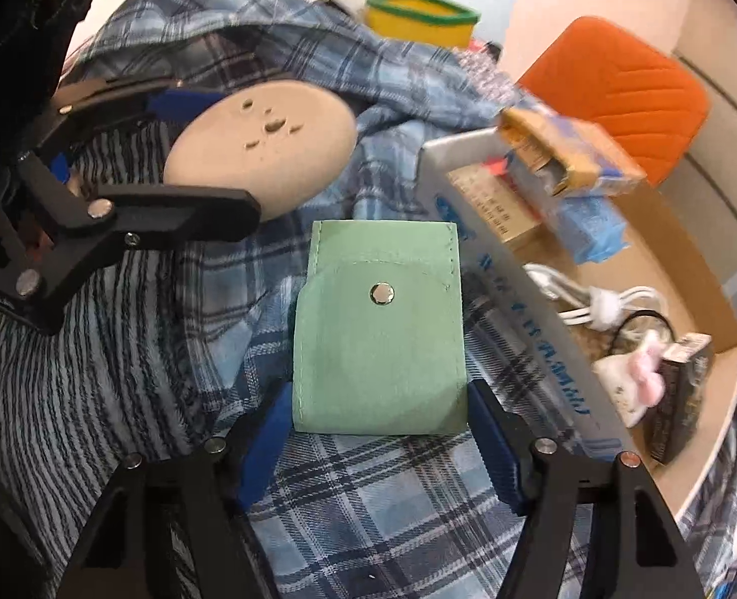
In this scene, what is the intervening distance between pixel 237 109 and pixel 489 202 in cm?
12.8

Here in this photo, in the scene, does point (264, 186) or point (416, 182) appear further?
point (416, 182)

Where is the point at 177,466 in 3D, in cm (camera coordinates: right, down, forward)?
(-5.3, 4.5, 6.4)

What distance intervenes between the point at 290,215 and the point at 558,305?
0.15 meters

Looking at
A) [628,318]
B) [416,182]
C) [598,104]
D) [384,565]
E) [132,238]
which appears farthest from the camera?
[598,104]

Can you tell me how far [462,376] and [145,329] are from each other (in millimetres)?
149

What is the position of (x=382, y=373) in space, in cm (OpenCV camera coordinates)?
(0.5, 2.8, 11.5)

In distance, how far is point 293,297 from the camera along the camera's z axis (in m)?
0.14

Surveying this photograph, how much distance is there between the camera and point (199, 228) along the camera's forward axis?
75 mm

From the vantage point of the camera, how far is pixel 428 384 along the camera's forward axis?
113 mm

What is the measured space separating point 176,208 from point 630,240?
0.28m

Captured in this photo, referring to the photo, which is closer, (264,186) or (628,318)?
(264,186)

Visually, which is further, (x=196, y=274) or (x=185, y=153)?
(x=196, y=274)

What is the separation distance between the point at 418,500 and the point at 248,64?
1.011 feet

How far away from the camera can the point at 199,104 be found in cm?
10.9

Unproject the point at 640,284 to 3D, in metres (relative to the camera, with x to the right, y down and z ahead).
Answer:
(0.191, -0.011, 0.155)

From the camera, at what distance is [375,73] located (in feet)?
0.67

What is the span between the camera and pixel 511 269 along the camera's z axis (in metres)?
0.14

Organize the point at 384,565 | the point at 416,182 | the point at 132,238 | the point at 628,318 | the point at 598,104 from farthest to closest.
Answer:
the point at 598,104 → the point at 416,182 → the point at 628,318 → the point at 384,565 → the point at 132,238

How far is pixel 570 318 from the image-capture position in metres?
0.13

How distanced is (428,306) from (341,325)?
0.04 m

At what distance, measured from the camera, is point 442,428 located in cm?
10.9

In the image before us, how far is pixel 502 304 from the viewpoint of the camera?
0.15 m
